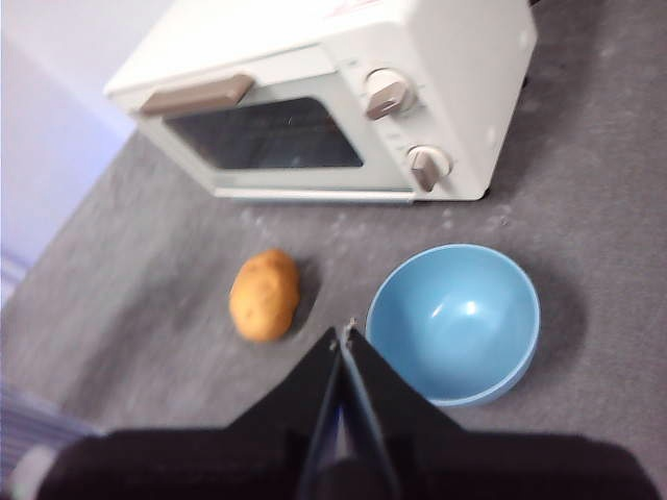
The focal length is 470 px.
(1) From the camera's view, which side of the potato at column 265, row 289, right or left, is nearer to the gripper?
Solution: right
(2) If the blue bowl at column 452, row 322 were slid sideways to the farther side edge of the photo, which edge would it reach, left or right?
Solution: left
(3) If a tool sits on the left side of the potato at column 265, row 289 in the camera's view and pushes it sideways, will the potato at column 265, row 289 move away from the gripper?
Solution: no
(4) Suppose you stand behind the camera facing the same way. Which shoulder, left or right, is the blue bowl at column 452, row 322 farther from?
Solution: left
